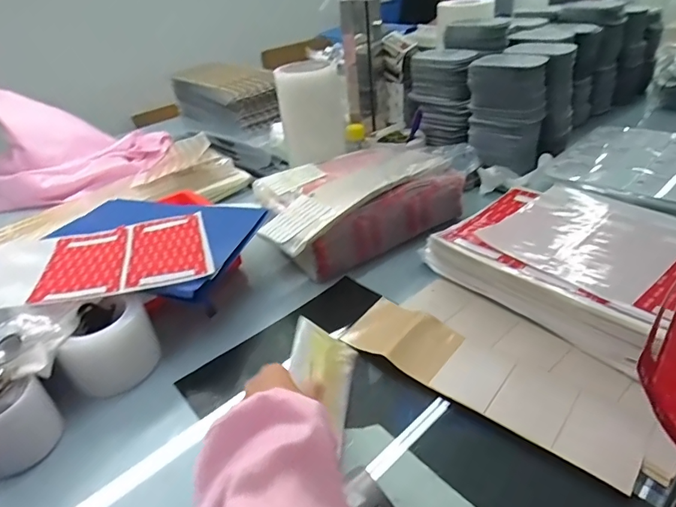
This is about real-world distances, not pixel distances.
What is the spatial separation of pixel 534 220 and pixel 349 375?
357 millimetres

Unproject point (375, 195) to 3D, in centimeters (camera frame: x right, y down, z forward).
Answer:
(5.8, -8.9, 70.0)

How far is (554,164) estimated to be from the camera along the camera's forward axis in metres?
0.856

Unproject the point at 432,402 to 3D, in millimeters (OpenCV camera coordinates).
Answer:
(105, 165, 503)

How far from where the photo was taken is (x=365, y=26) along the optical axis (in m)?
0.988

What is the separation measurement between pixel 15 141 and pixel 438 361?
1072mm

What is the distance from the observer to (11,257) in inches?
25.27

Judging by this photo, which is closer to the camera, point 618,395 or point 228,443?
point 228,443

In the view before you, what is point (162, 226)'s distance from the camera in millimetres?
715

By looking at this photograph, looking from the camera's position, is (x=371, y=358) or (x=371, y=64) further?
(x=371, y=64)

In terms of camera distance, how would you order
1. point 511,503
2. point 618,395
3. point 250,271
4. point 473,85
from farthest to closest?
point 473,85, point 250,271, point 511,503, point 618,395

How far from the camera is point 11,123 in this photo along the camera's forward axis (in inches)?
40.91

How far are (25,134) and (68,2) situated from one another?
51.78 inches

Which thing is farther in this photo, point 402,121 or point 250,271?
point 402,121

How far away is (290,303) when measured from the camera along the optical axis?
666mm

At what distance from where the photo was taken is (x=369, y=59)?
1008mm

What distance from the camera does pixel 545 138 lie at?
951mm

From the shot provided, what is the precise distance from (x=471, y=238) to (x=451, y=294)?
8.7 centimetres

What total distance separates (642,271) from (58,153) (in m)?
1.186

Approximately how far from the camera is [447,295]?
651 mm

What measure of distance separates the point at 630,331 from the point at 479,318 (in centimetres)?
18.7

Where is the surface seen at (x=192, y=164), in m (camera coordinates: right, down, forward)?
(-0.306, -0.187, 0.957)

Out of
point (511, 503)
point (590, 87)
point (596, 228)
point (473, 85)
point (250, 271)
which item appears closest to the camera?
point (511, 503)
